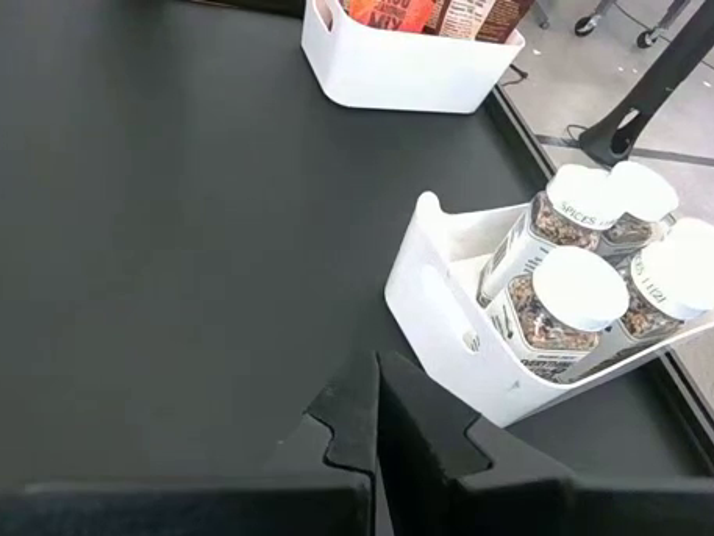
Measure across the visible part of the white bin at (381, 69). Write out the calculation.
Real size ≈ 20.2 cm
Edges: (302, 46), (497, 80)
Apparent size = √((497 − 302)² + (80 − 46)²) = 198 px
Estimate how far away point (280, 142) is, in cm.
43.0
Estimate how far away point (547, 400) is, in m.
0.266
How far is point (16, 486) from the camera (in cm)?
22.9
